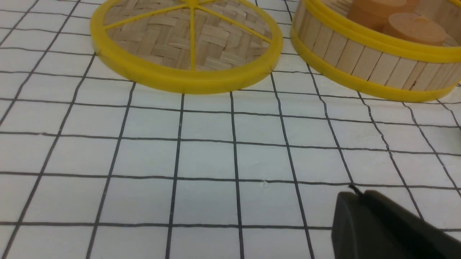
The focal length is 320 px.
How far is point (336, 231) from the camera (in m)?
0.12
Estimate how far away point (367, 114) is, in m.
0.34
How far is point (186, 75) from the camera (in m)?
0.31
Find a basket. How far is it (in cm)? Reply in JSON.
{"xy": [374, 54], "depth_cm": 33.5}
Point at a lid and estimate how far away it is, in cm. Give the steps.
Location: (187, 42)
Edge pixels: (93, 47), (281, 47)
Size in the image = 281 − 93 = 188 px
Physical size ≈ 20.2 cm
Depth = focal length × physical size / size in the image = 320 × 20.2 / 188 = 34.4 cm
